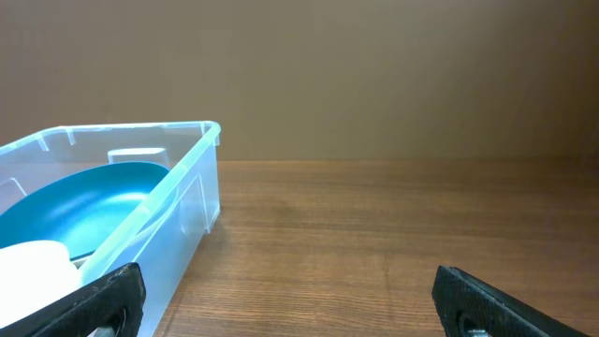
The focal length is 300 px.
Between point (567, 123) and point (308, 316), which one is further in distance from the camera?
point (567, 123)

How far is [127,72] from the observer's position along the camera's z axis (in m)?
0.581

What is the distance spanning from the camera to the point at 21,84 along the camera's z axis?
1.999ft

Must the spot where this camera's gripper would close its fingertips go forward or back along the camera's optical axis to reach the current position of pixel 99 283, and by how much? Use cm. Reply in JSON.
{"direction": "back", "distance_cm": 1.9}

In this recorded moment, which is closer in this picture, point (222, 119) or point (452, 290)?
point (452, 290)

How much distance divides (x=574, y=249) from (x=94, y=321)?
1.594ft

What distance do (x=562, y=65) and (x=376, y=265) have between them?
1.637 ft

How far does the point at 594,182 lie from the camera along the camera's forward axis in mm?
506

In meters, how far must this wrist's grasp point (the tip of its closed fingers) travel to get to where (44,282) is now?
0.185

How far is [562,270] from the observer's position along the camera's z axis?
0.336m

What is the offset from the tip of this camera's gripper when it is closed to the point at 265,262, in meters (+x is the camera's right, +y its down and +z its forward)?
(-0.038, 0.080, 0.273)

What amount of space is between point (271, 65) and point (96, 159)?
0.330 metres

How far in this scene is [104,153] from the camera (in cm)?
46.5

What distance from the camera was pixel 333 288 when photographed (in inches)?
12.87

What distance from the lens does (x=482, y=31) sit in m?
0.507

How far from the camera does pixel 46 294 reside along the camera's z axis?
7.09 inches

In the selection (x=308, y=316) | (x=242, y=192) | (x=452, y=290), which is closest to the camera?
(x=452, y=290)

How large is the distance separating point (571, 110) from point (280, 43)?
55.0 centimetres

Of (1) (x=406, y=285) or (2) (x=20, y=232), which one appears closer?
(1) (x=406, y=285)

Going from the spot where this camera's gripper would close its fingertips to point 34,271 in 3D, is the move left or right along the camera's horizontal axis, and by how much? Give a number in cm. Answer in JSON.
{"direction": "left", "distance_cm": 17.0}

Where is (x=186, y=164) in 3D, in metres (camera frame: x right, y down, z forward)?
(-0.116, -0.003, 0.320)

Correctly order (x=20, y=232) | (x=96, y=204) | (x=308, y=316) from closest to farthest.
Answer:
(x=308, y=316), (x=20, y=232), (x=96, y=204)

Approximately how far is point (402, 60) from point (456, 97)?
0.126m

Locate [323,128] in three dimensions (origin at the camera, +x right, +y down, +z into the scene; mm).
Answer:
(53, -77, 607)

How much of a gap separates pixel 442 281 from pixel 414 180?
0.477 metres

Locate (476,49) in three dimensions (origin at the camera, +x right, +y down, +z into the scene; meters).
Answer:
(0.311, -0.205, 0.520)

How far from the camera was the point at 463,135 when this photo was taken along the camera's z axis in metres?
0.592
